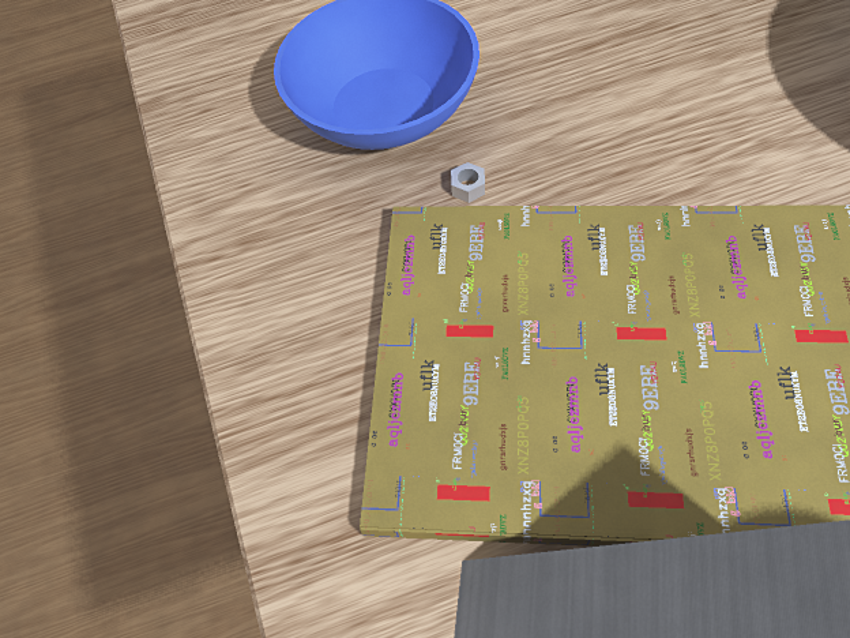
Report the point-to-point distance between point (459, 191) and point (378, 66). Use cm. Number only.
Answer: 10.1
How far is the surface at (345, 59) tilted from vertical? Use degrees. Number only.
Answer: 45
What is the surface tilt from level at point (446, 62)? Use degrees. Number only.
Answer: 50
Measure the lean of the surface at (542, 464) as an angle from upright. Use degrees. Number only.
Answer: 90
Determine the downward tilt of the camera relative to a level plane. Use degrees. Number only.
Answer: 59
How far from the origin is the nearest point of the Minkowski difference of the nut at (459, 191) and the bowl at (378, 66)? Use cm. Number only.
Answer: 2.1
